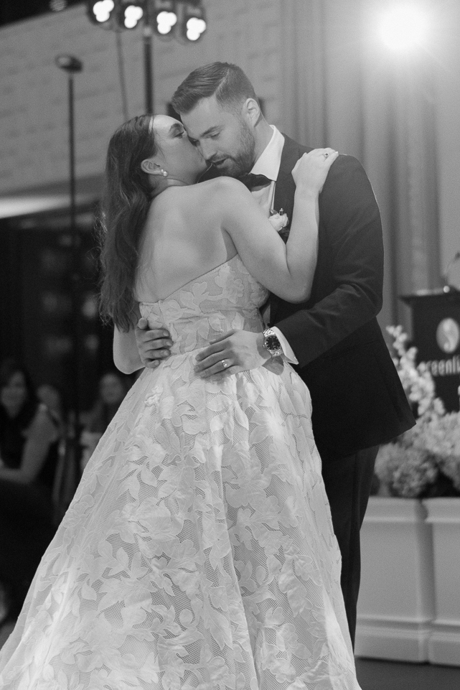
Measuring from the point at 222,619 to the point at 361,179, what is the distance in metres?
0.97

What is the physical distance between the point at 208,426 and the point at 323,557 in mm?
328

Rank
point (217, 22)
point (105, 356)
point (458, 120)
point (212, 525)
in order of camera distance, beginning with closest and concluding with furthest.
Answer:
point (212, 525) < point (458, 120) < point (217, 22) < point (105, 356)

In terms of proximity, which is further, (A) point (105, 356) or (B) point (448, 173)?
(A) point (105, 356)

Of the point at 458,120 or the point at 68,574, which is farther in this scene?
the point at 458,120

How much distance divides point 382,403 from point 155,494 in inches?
24.9

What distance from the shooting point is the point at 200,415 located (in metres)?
3.39

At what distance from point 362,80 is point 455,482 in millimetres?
3420

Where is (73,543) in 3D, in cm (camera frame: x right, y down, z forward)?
(-30, 38, 339)

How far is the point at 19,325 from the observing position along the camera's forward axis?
12704 millimetres

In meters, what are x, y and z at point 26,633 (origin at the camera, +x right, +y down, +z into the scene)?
(-0.38, 0.54, 3.37)

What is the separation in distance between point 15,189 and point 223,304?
8355 mm

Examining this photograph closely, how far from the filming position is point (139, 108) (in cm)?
1062

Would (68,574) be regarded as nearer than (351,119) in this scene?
Yes

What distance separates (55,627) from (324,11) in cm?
613

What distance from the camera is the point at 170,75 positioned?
10417 mm

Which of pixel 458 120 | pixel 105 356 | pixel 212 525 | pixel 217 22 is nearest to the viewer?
pixel 212 525

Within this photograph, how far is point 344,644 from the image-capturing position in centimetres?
333

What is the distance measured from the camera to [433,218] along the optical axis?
849cm

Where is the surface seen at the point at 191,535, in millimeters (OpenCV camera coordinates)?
(-72, 352, 3297)

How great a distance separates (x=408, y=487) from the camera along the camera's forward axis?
5.90 m

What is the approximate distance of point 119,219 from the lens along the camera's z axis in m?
3.46

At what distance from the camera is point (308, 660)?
3.26 m
